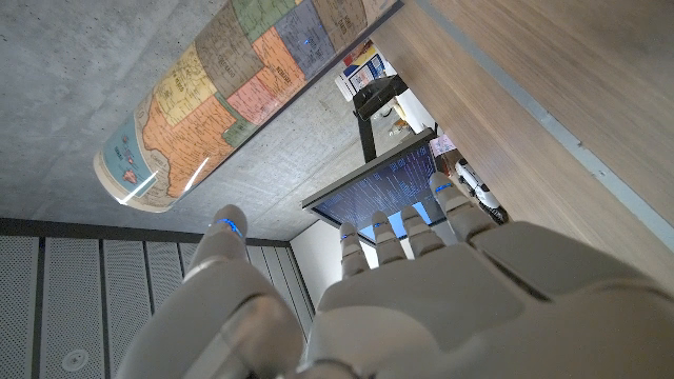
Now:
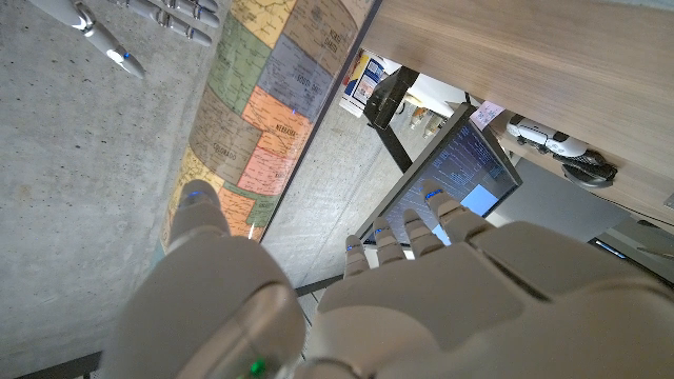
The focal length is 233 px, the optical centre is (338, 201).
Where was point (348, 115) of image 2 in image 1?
[339, 94]
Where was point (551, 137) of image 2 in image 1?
[480, 185]
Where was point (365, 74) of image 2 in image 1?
[367, 65]
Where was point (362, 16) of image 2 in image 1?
[374, 17]
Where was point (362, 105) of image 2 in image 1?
[354, 92]
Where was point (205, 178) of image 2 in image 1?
[201, 81]
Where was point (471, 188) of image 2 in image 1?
[413, 202]
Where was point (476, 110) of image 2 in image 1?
[436, 137]
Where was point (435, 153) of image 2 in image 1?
[395, 157]
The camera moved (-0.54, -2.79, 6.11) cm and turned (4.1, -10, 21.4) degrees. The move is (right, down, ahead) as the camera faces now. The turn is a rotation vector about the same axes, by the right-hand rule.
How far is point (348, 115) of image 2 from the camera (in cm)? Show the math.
Same point in image 1: (339, 94)
Lens distortion: small, but non-square pixels can throw off triangulation
Depth: about 125.3 cm
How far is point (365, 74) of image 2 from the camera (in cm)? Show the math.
Same point in image 1: (367, 65)
Lens distortion: small, but non-square pixels can throw off triangulation
Depth: about 93.1 cm
